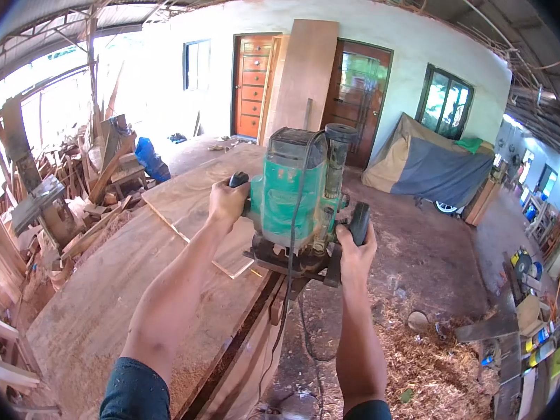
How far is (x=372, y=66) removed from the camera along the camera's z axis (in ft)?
8.590

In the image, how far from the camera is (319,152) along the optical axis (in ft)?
0.937

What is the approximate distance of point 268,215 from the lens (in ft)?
1.166

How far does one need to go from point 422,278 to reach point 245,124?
415.2cm

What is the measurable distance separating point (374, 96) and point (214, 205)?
3355 mm

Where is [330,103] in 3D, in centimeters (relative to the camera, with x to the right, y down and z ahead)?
(75.2, -158.8, 286.8)

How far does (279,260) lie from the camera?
416 millimetres

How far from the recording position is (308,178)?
297mm

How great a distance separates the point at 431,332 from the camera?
134.5 cm

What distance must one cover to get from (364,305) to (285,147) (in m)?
0.296

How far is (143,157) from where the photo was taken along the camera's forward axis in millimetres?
2146

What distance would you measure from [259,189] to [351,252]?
0.624ft

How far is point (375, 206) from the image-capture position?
284.5cm

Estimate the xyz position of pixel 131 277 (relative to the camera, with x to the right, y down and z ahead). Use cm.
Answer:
(-68.2, 30.5, 78.0)

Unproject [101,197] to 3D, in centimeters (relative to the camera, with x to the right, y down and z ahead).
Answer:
(-220.6, -16.8, 197.5)

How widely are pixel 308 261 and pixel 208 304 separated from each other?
1.809ft

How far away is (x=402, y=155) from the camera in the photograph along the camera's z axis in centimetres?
251.5
